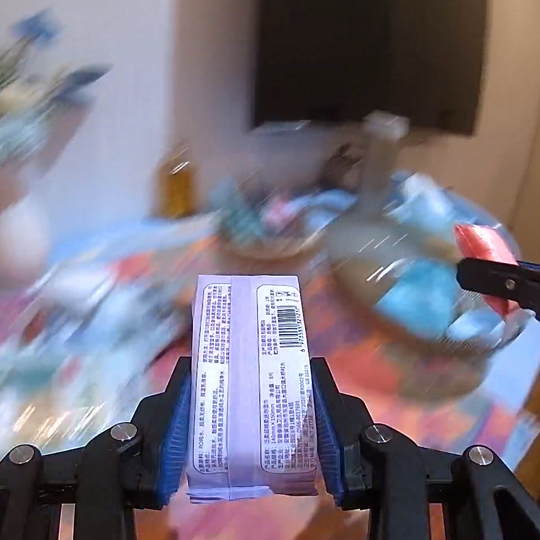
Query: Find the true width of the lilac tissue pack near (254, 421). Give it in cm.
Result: 3.7 centimetres
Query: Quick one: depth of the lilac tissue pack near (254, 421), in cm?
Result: 9.9 centimetres
